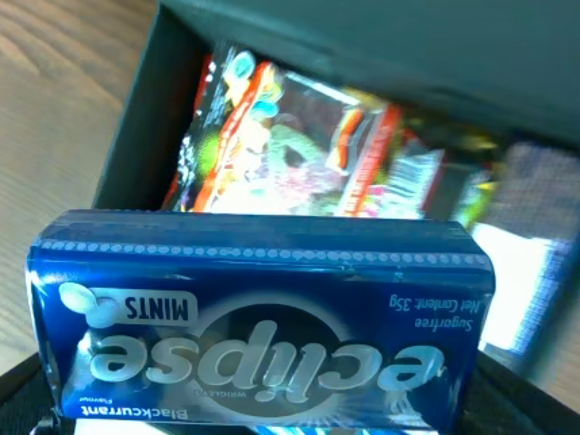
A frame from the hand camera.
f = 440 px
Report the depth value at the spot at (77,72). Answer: About 27.0 cm
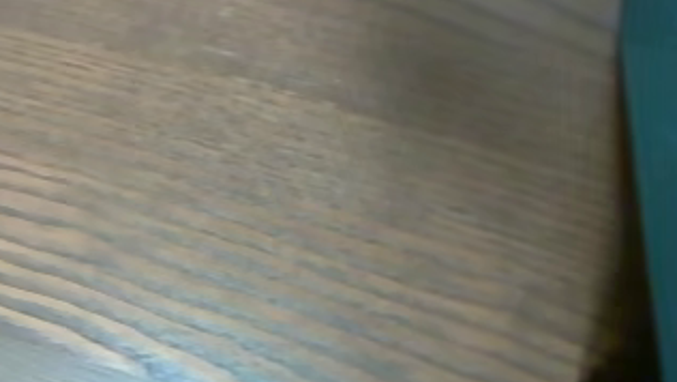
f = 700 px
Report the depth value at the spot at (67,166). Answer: About 32.3 cm
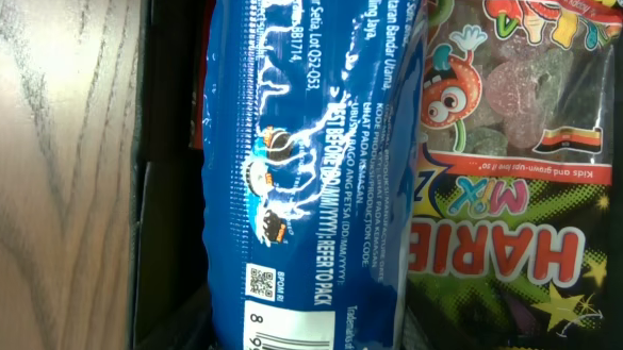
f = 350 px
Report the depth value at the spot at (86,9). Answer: About 16.4 cm
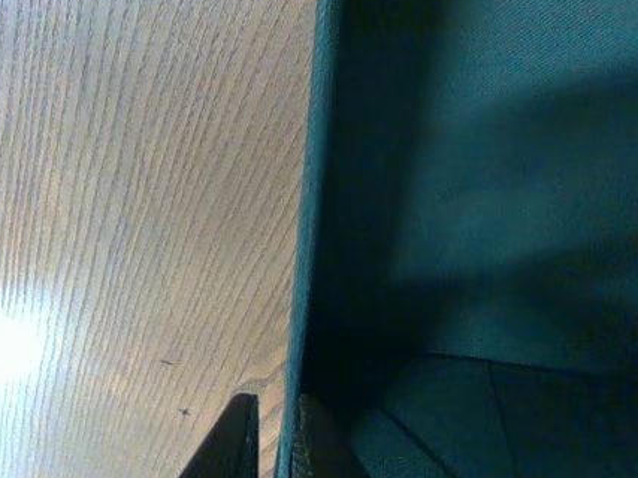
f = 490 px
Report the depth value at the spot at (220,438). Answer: About 7.1 cm
